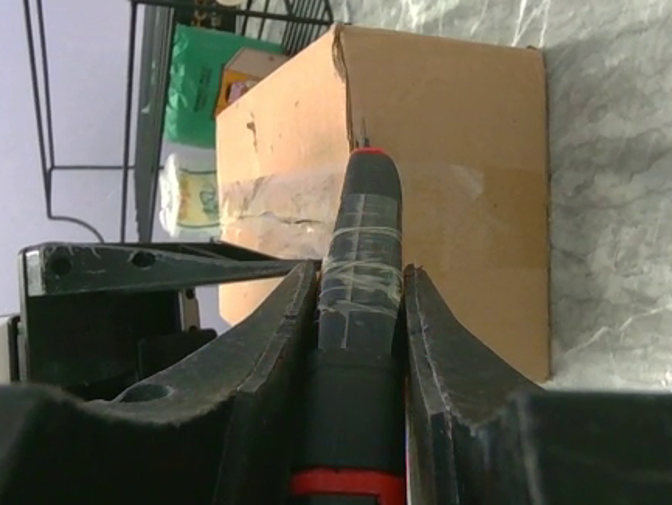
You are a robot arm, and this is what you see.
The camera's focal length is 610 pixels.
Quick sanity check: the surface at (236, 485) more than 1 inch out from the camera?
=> Yes.
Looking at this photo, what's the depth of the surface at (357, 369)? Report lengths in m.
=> 0.107 meters.
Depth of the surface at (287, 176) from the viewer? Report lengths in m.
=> 0.313 meters.
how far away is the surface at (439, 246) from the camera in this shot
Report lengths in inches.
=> 10.3 inches.
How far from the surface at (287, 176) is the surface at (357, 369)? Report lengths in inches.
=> 8.5 inches.
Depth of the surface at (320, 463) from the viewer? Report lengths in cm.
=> 9.9 centimeters.
